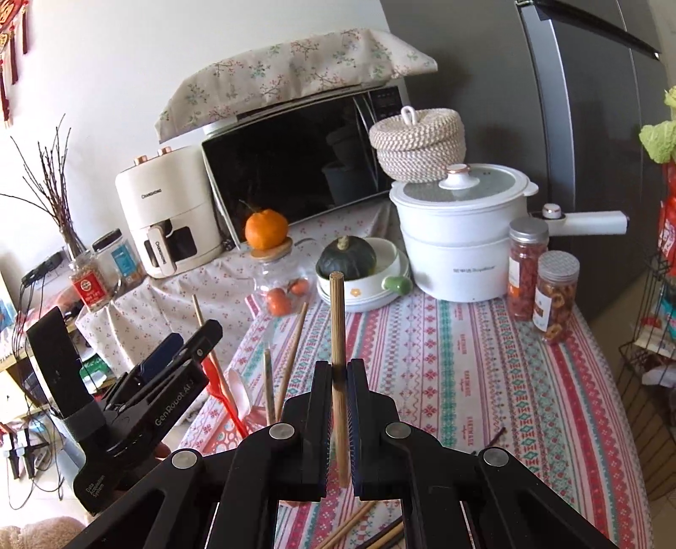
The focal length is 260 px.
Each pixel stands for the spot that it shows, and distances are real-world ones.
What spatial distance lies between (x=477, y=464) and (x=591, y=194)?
704 mm

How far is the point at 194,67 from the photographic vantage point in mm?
708

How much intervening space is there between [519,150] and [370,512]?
2.360 ft

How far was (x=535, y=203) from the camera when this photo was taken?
1.907ft

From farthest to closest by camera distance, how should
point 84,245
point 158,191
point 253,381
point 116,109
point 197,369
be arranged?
point 84,245, point 116,109, point 158,191, point 253,381, point 197,369

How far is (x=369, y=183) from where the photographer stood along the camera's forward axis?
27.77 inches

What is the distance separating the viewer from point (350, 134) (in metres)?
0.640

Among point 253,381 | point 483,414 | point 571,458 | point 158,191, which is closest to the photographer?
point 571,458

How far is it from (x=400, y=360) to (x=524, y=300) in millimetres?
207

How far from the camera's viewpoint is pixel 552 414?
282 millimetres

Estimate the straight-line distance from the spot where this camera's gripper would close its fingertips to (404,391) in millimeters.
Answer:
294

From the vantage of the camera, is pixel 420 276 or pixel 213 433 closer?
pixel 213 433

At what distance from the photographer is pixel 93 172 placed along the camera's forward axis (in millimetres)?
736

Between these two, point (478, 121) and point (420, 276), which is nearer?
point (420, 276)

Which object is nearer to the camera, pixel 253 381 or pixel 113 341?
pixel 253 381

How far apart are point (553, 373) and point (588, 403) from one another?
69 mm

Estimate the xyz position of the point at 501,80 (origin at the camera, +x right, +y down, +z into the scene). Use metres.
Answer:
(0.353, -0.442, 0.505)

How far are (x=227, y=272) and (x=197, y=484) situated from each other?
726 millimetres

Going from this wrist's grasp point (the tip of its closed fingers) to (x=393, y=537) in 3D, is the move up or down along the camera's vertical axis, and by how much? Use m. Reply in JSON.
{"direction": "down", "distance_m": 0.208}

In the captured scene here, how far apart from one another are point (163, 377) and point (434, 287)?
16.94 inches

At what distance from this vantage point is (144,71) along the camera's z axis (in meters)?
0.657

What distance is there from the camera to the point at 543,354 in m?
0.359

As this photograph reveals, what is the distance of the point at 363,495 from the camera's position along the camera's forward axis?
61 mm

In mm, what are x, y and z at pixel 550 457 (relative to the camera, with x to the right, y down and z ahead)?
(226, 186, 239)

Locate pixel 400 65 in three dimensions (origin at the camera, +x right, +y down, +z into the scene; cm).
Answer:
(13.2, -47.4, 54.7)

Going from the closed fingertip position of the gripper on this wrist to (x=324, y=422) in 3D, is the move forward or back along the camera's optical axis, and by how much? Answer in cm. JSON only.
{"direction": "back", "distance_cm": 4.9}

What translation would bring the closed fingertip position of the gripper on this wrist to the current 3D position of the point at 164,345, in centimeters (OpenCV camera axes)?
(-16.4, 2.1, 12.6)
